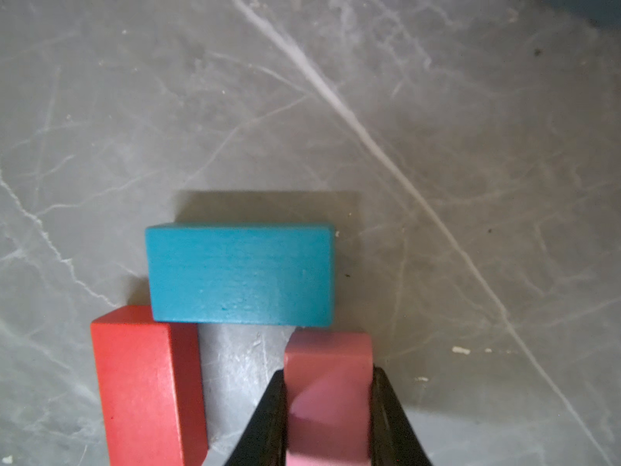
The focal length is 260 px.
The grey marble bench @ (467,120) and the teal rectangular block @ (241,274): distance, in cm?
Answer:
8.5
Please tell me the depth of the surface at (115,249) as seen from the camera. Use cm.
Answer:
10.4
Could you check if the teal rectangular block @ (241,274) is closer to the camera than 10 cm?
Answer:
yep
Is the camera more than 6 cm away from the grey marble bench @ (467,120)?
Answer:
yep
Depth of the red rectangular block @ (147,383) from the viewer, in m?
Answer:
0.092
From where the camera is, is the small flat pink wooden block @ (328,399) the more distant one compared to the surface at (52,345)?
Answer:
nope
